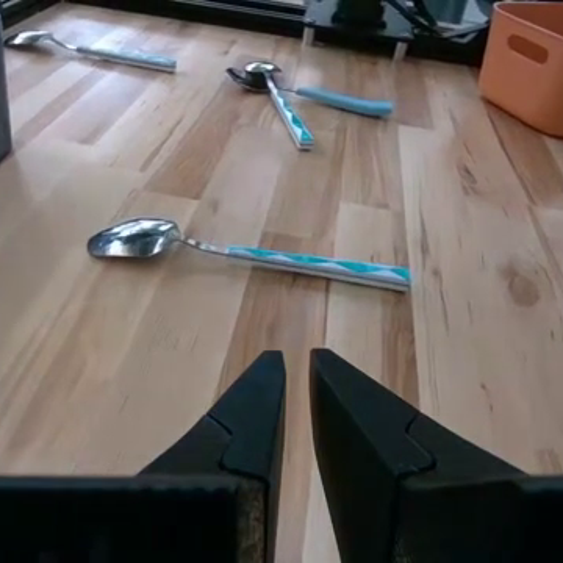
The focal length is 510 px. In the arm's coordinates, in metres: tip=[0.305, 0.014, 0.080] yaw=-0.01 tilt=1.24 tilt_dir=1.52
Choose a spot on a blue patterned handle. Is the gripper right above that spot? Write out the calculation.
Blue patterned handle: pixel (385, 276)
Going straight down, the gripper lands at: (258, 556)
Offset right in the picture ≈ 0.068 m
Offset up in the picture ≈ 0.140 m
Picture right, in the arm's axes = (cos(yaw), sin(yaw)) = (cos(-0.01), sin(-0.01)) = (1.000, -0.010)
Picture up, in the arm's axes = (-sin(yaw), cos(yaw)) = (0.010, 1.000)
Move = offset right · picture right + offset up · picture up = 0.068 · (1.000, -0.010) + 0.140 · (0.010, 1.000) = (0.069, 0.139) m
New position = tip + move = (0.305, 0.014) + (0.069, 0.139) = (0.374, 0.153) m
Distance to move = √(0.069² + 0.139²) = 0.155 m
Lined up (within 0.02 m)? 0.155 ≥ 0.02, so no
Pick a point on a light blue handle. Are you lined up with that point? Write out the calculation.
Light blue handle: pixel (374, 108)
Going straight down, the gripper lands at: (258, 556)
Offset right in the picture ≈ 0.101 m
Offset up in the picture ≈ 0.368 m
Picture right, in the arm's axes = (cos(yaw), sin(yaw)) = (cos(-0.01), sin(-0.01)) = (1.000, -0.010)
Picture up, in the arm's axes = (-sin(yaw), cos(yaw)) = (0.010, 1.000)
Move = offset right · picture right + offset up · picture up = 0.101 · (1.000, -0.010) + 0.368 · (0.010, 1.000) = (0.105, 0.367) m
New position = tip + move = (0.305, 0.014) + (0.105, 0.367) = (0.410, 0.381) m
Distance to move = √(0.105² + 0.367²) = 0.382 m
Lined up (within 0.02 m)? 0.382 ≥ 0.02, so no
